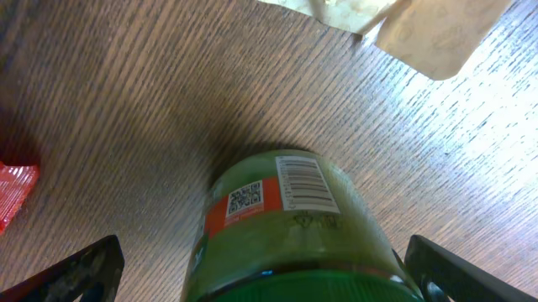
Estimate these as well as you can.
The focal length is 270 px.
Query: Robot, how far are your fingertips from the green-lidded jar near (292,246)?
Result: approx. 36 millimetres
